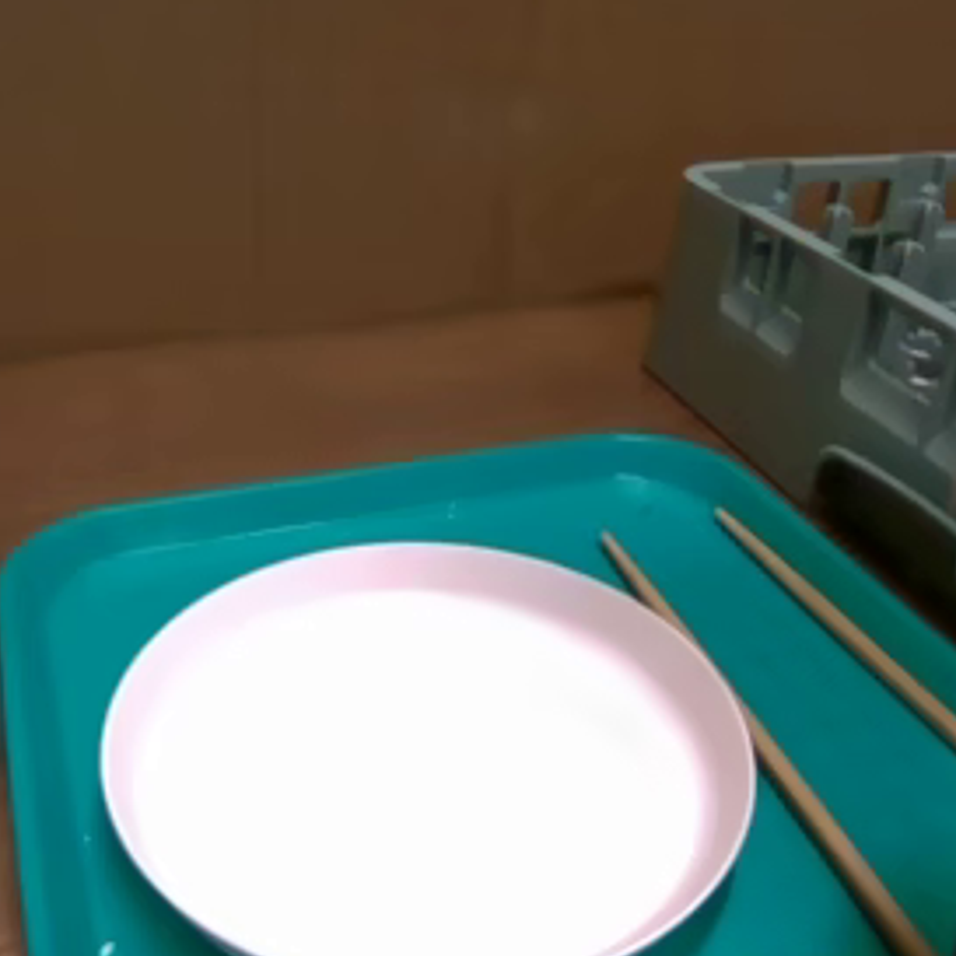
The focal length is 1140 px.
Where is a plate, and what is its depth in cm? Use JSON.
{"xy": [432, 772], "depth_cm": 33.9}
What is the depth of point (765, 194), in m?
0.580
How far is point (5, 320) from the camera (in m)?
0.582
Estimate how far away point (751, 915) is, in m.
0.304
